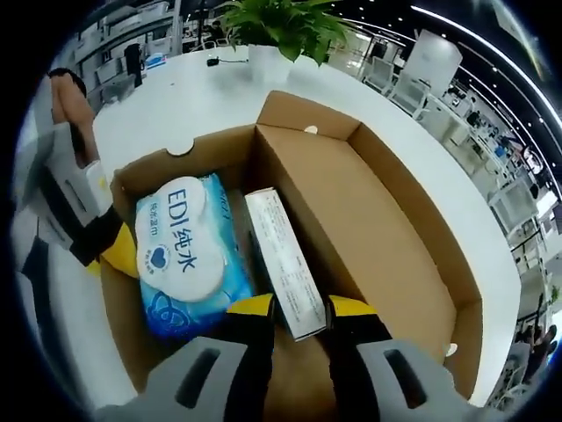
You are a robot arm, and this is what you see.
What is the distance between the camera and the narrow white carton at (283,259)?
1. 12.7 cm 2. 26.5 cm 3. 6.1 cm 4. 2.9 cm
1

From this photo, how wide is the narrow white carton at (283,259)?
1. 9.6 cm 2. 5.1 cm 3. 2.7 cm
3

